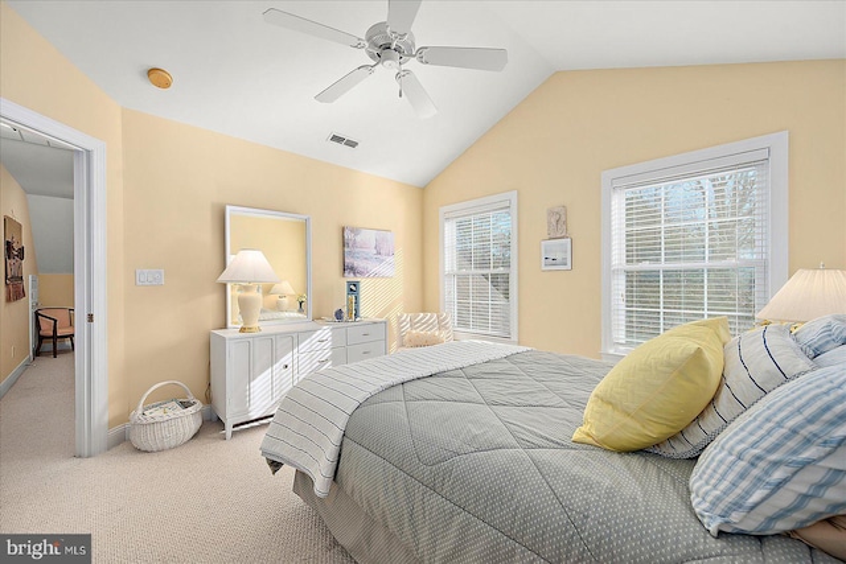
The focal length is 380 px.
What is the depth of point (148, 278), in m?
2.861
